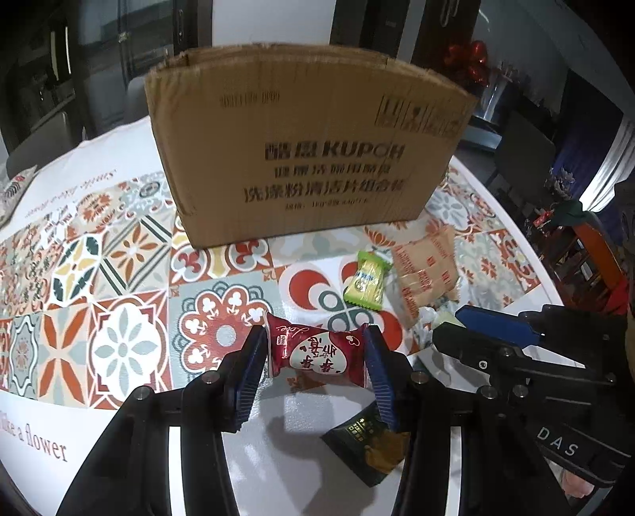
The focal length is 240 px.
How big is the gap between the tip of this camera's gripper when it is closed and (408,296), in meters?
0.08

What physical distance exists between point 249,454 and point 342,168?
0.20 m

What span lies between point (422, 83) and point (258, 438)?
0.821 ft

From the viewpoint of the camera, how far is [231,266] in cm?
19.4

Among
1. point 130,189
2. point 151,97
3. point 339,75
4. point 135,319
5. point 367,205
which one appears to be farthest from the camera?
point 130,189

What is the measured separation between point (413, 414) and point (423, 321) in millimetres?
131

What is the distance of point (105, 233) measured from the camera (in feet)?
0.65

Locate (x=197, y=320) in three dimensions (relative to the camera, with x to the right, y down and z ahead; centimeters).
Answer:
(-8.8, 3.8, 16.5)

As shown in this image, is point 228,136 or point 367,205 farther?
point 367,205

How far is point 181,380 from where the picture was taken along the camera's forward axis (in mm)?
139

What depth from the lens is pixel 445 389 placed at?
68 mm

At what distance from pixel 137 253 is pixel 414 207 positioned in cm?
27.7

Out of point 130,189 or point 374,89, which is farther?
point 130,189

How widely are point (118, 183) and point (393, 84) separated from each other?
1.159 feet

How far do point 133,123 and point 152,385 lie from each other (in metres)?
0.58

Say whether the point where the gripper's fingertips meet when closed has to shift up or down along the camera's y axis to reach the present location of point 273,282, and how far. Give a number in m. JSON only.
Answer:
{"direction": "up", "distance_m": 0.025}

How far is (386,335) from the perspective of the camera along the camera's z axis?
17.5 cm

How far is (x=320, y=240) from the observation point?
0.719 ft

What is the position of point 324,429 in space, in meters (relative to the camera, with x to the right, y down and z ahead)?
(0.006, 0.103, 0.134)

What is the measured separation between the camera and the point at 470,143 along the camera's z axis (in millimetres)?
2047

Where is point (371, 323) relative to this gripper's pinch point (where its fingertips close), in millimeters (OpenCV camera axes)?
(44, 6, 49)

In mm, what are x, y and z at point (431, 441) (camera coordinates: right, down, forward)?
(32, 46, 48)

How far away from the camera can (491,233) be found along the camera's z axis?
0.27 metres

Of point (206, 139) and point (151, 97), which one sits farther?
point (206, 139)

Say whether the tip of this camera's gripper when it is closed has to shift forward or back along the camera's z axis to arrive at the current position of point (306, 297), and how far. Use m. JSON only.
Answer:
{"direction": "forward", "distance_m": 0.056}

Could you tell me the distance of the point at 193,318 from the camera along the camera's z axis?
0.17 metres

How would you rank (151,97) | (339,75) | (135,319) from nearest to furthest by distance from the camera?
(151,97), (339,75), (135,319)
